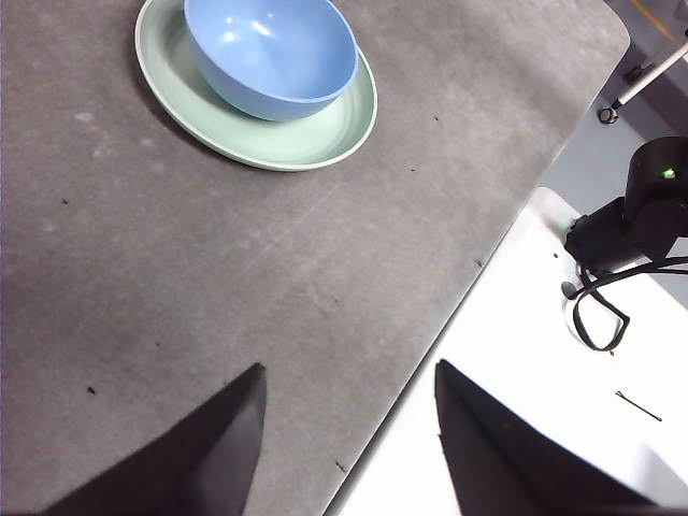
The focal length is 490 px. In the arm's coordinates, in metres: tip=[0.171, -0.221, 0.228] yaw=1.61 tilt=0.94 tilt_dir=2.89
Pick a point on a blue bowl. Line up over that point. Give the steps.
Blue bowl: pixel (277, 58)
Spot straight below the gripper: (227, 473)
Error right in the picture ≈ 0.000 m
Error up in the picture ≈ 0.338 m
Picture right, in the arm's axes = (cos(yaw), sin(yaw)) = (cos(1.61), sin(1.61)) = (-0.039, 0.999)
Picture up, in the arm's axes = (-sin(yaw), cos(yaw)) = (-0.999, -0.039)
Move = error right × picture right + error up × picture up = 0.000 × (-0.039, 0.999) + 0.338 × (-0.999, -0.039) = (-0.338, -0.013) m
Goal = tip + move = (0.171, -0.221) + (-0.338, -0.013) = (-0.167, -0.234) m
Length of the move = √((-0.338)² + (-0.013)²) = 0.338 m
Already lined up (within 0.02 m)? 0.338 ≥ 0.02, so no
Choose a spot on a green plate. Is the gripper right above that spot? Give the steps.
Green plate: pixel (318, 140)
Spot straight below the gripper: (227, 473)
Error right in the picture ≈ 0.044 m
Error up in the picture ≈ 0.266 m
Picture right, in the arm's axes = (cos(yaw), sin(yaw)) = (cos(1.61), sin(1.61)) = (-0.039, 0.999)
Picture up, in the arm's axes = (-sin(yaw), cos(yaw)) = (-0.999, -0.039)
Move = error right × picture right + error up × picture up = 0.044 × (-0.039, 0.999) + 0.266 × (-0.999, -0.039) = (-0.267, 0.034) m
Goal = tip + move = (0.171, -0.221) + (-0.267, 0.034) = (-0.096, -0.187) m
Length of the move = √((-0.267)² + 0.034²) = 0.269 m
Lined up (within 0.02 m)? 0.269 ≥ 0.02, so no
